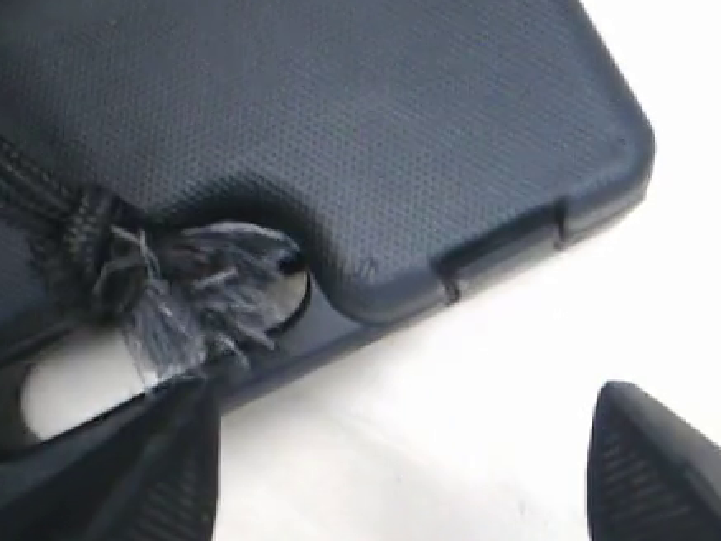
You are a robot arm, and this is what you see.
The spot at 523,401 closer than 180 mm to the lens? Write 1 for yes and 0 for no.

0

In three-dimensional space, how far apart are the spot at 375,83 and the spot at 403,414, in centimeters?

10.0 cm

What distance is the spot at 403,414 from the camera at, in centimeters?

23.6 cm

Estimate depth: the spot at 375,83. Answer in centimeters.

18.4 cm

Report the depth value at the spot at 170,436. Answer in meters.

0.097 m

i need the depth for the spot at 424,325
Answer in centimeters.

23.7 cm

